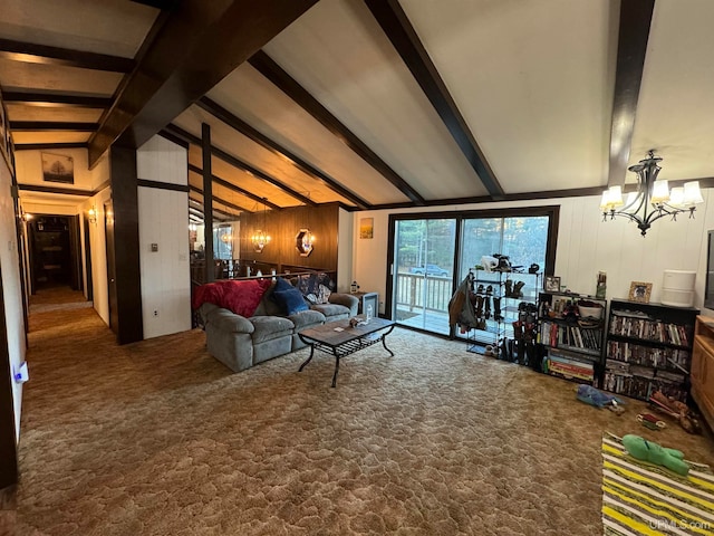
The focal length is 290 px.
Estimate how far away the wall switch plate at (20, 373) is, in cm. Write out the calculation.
Endpoints: (23, 362), (23, 383)
Physical size ≈ 17.5 cm
Apparent size = 383 − 362 = 21 px
Depth = focal length × physical size ÷ apparent size = 290 × 17.5 ÷ 21 = 241.7 cm
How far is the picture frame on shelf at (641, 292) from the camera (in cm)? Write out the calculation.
Endpoints: (628, 292), (651, 292)
Physical size ≈ 26.6 cm
Apparent size = 651 − 628 = 23 px
Depth = focal length × physical size ÷ apparent size = 290 × 26.6 ÷ 23 = 335.4 cm
